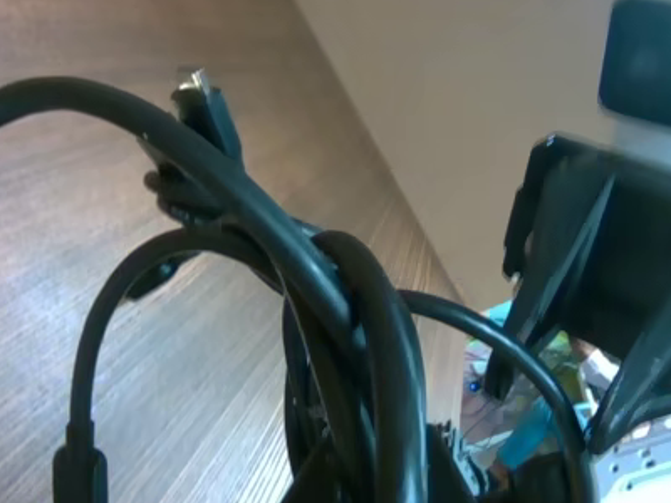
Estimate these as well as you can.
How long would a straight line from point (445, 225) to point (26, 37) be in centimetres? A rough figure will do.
Looks like 74 cm.
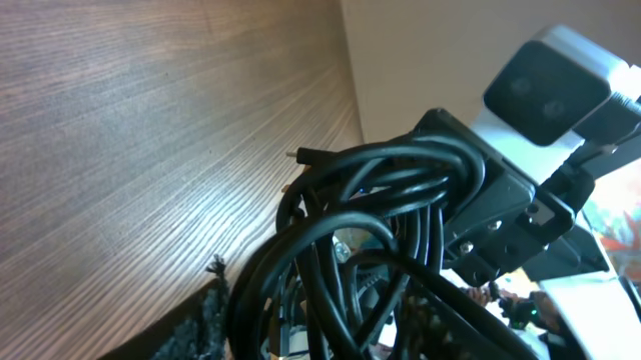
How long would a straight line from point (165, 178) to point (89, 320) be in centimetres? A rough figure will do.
Looks like 13 cm.
